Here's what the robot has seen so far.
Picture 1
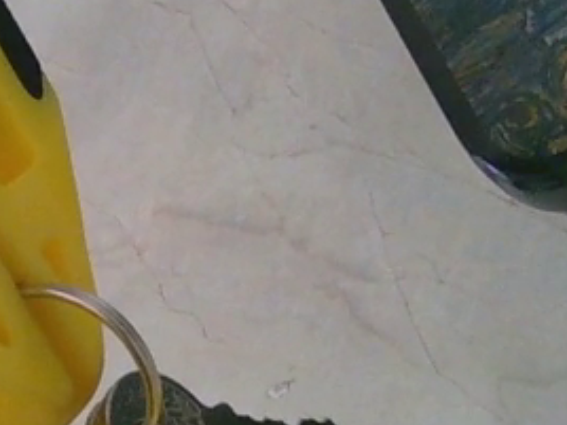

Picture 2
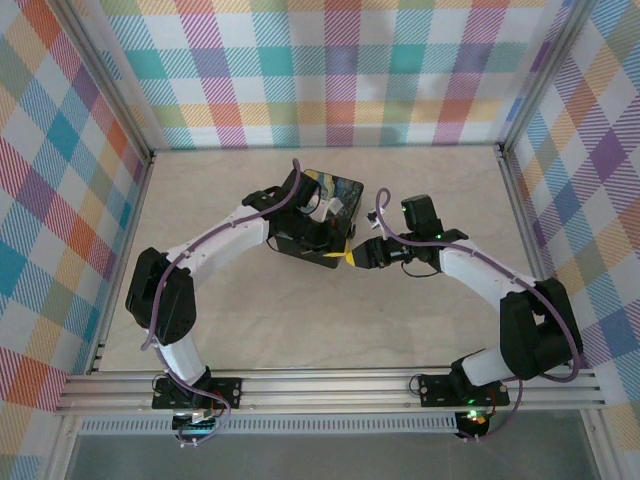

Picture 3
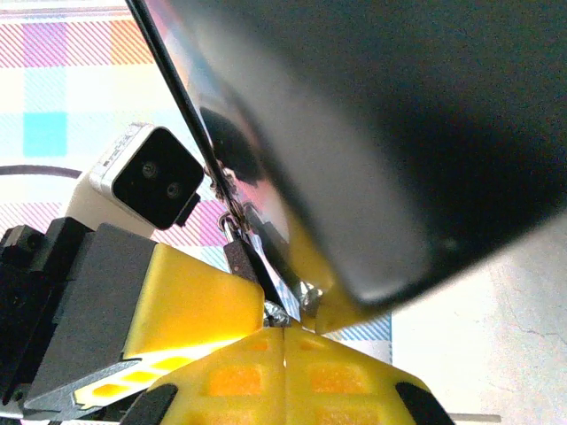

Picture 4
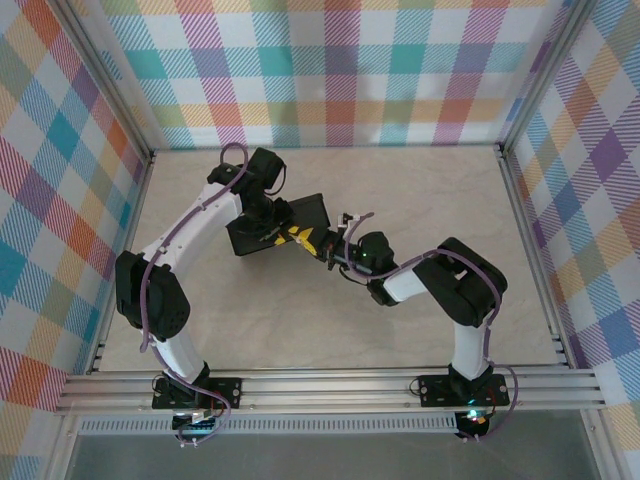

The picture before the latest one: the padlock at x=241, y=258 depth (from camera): 14.1 cm
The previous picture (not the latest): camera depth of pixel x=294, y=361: 7.0 cm
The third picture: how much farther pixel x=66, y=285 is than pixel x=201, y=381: 5.7 cm
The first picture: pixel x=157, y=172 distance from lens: 33.5 cm
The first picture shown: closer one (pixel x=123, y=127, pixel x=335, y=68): pixel x=335, y=68
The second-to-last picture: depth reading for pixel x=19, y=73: 66.5 cm
